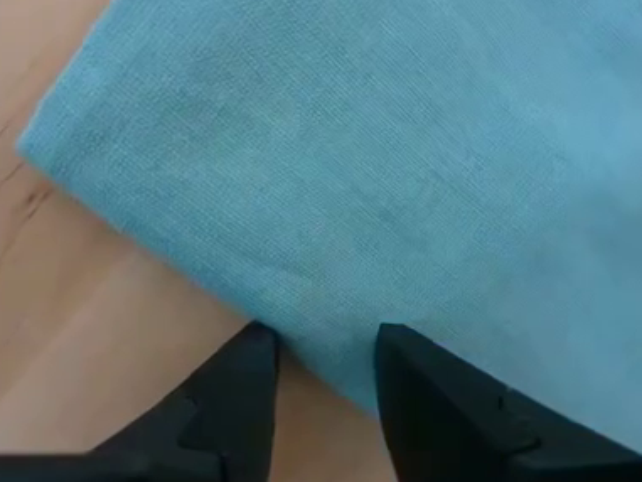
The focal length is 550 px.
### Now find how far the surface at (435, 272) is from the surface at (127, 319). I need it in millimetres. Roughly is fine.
56

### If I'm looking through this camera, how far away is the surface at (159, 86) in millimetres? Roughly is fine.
82

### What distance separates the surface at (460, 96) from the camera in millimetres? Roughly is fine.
100

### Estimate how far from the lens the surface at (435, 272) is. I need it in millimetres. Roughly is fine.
103

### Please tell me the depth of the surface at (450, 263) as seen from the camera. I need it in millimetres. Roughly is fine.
104

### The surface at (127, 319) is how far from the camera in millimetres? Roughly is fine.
89

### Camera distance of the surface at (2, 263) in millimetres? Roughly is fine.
82

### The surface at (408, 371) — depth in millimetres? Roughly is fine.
86

